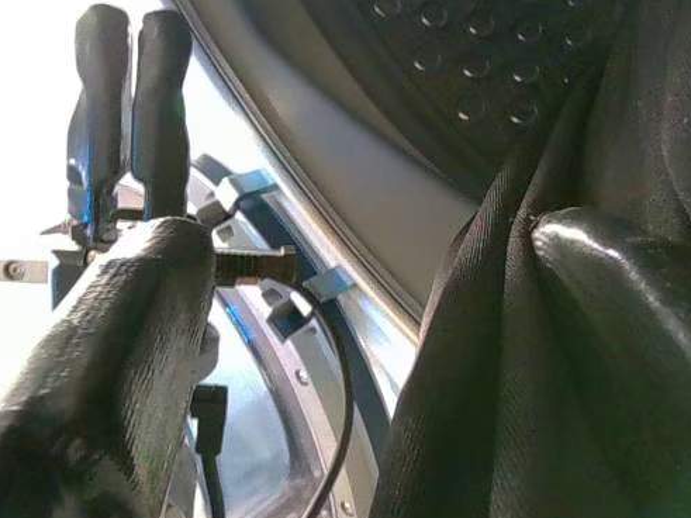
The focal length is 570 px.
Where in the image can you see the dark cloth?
(611, 120)

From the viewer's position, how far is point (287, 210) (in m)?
0.32

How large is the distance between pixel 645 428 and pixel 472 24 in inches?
18.63

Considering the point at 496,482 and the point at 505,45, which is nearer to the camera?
the point at 496,482

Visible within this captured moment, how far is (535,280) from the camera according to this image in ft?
0.32

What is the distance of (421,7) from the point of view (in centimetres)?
47.4

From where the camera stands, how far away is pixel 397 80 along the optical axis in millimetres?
429

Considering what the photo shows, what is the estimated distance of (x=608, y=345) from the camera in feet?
0.25

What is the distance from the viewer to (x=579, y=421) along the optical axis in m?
0.09

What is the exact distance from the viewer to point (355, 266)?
11.89 inches

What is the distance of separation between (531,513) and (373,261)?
21.3 centimetres

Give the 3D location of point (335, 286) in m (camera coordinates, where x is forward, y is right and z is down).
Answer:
(0.318, -0.005, 0.015)

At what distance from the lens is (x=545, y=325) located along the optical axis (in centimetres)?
9.6

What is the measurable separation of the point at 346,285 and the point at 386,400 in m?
0.07

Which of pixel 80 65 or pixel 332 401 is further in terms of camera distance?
pixel 332 401

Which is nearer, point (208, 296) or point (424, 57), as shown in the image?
point (208, 296)

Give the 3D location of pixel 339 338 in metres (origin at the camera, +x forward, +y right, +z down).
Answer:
(0.320, -0.003, 0.044)

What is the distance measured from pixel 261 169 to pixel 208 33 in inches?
2.98
